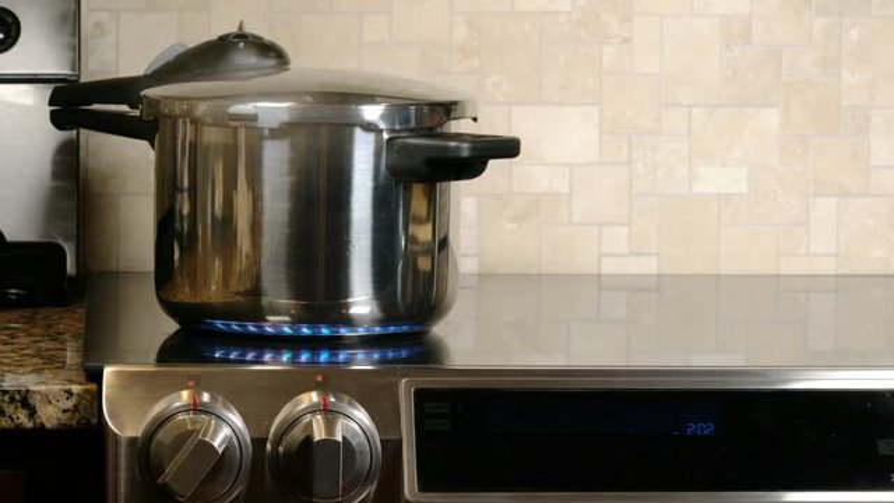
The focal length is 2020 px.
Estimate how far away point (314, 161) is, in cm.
147.1
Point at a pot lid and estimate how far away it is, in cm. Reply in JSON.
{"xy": [310, 99], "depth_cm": 146.7}
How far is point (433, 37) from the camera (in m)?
1.985
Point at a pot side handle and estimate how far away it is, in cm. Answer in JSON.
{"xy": [446, 155], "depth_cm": 145.9}
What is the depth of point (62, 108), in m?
1.725
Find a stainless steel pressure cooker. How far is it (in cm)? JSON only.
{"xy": [302, 197], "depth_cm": 147.6}
